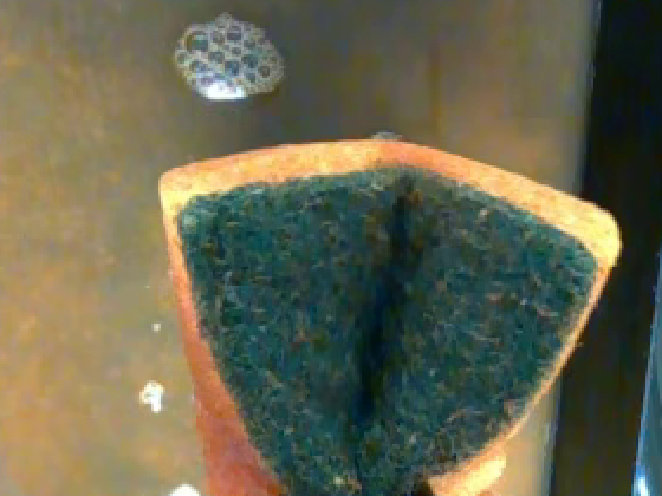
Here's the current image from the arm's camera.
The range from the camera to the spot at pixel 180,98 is 194mm.
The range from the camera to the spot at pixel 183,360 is 199mm.
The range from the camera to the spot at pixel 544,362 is 85mm.
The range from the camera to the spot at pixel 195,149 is 195mm.
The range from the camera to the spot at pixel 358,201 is 86mm.
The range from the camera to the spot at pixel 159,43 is 193mm.
